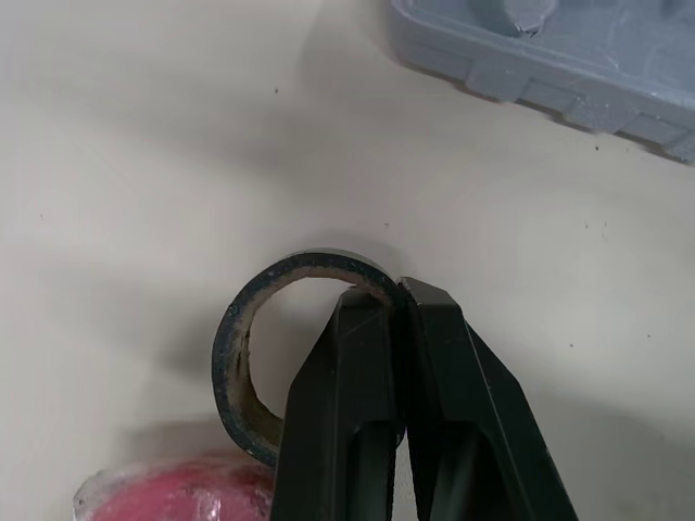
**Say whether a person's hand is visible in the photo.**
No, none is visible

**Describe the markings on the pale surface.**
It has a few tiny dark specks scattered over it.

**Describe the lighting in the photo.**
Soft, with diffuse shadows

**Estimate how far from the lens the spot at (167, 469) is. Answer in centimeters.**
Estimated at 8.9 cm.

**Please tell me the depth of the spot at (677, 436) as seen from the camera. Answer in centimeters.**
Maybe 9.9 cm.

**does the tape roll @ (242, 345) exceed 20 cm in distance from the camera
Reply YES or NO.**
NO

